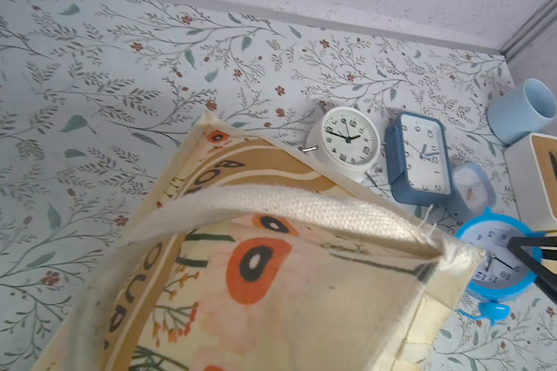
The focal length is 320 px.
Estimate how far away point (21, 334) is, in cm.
32.3
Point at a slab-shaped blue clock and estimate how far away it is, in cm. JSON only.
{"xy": [414, 136], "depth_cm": 53.7}
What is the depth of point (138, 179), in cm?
39.9
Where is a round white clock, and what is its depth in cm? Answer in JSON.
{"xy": [344, 138], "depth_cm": 46.7}
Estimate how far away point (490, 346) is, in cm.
51.4
